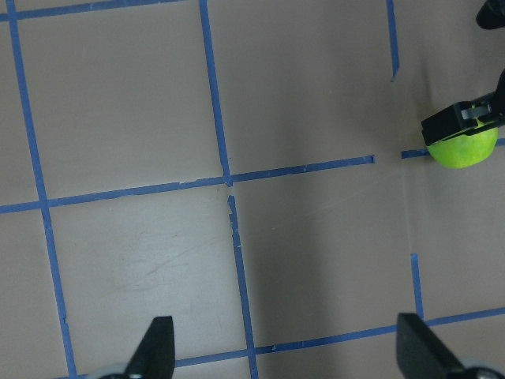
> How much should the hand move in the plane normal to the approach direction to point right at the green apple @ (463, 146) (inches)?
right by 9.0 in, up by 3.1 in
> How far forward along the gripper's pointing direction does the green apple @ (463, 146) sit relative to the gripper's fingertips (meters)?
0.280 m
